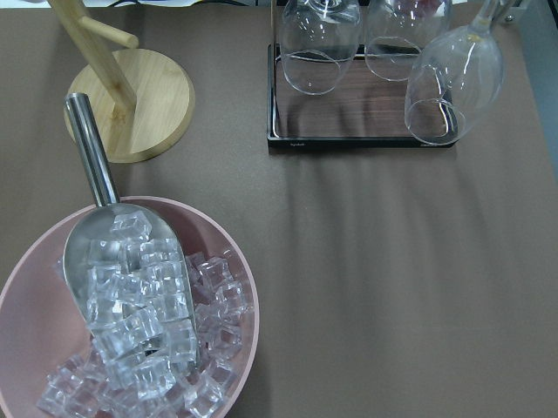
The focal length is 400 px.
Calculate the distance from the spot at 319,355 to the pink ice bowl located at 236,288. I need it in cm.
About 11.1 cm.
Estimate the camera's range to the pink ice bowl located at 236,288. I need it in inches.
About 13.4 in.
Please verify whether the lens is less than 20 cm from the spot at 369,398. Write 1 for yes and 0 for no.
0
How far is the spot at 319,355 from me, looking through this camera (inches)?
About 15.0 in.
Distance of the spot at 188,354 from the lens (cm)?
About 30.3 cm.
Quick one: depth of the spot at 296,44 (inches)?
About 15.0 in.
